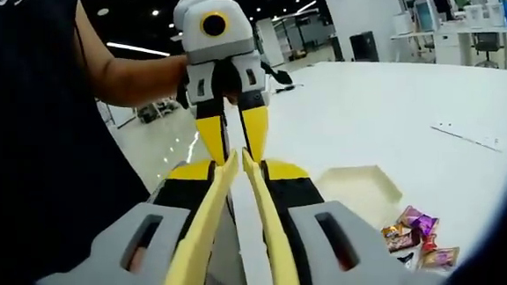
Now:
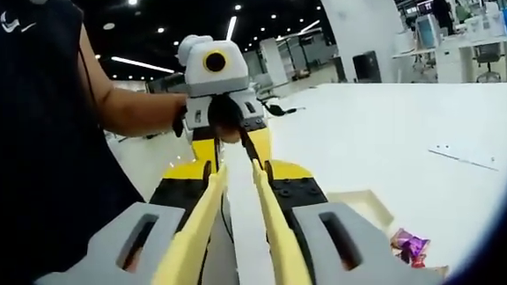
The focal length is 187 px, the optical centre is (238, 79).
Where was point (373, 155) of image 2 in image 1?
[375, 130]
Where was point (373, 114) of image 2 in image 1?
[373, 91]
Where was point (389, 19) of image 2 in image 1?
[387, 1]
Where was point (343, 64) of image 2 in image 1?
[340, 44]
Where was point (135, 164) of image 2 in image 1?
[135, 149]
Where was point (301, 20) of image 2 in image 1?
[297, 1]
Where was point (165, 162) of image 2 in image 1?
[166, 147]
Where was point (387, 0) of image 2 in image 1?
out of view
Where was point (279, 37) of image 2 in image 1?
[275, 17]
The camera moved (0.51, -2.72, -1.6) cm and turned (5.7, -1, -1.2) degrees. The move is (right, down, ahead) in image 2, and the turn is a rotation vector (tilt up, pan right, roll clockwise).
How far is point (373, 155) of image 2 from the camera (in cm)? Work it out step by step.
In image 1: (375, 130)
Lens distortion: too large to triangulate
Estimated depth ≈ 43.6 cm
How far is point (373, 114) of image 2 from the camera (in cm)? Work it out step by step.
In image 1: (373, 91)
Lens distortion: too large to triangulate
Estimated depth ≈ 70.4 cm
